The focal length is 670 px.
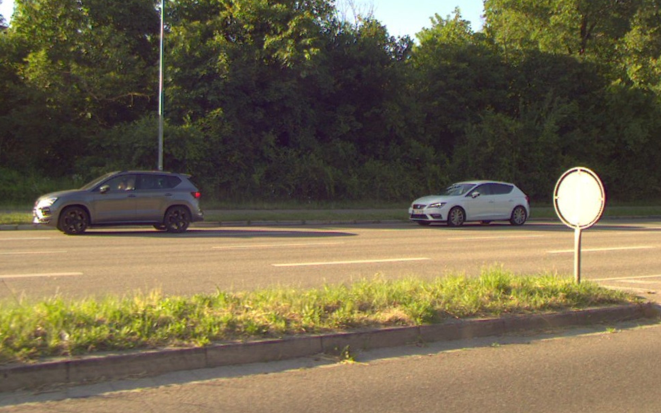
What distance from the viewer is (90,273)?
29.0ft

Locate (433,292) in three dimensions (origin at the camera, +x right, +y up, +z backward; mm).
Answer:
(1028, -831, -6997)

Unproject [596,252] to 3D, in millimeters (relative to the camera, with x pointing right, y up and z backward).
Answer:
(4926, -804, -13133)

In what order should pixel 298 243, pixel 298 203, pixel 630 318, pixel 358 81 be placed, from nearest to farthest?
pixel 630 318 → pixel 298 243 → pixel 298 203 → pixel 358 81

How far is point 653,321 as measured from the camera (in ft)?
24.0

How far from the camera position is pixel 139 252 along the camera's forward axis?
11.8 meters

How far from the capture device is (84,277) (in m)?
8.47

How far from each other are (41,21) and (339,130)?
1655cm

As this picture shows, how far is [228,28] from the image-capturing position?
3252cm

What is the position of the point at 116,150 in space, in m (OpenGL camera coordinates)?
(-9.32, 2.35, -28.36)

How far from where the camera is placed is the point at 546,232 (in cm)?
1795

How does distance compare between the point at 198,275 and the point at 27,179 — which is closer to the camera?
the point at 198,275

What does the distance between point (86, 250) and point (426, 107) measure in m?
29.6

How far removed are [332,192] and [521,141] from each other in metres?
11.0

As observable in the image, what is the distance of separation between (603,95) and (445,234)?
24.7 metres

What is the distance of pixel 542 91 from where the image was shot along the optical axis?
3585 cm

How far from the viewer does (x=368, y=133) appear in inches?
1362

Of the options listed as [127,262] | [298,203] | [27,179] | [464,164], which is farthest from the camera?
[464,164]

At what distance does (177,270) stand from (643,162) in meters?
35.9

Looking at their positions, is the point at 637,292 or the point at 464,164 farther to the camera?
the point at 464,164

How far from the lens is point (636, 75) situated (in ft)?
121

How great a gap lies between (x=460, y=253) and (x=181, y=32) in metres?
20.1

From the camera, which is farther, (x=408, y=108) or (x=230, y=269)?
(x=408, y=108)
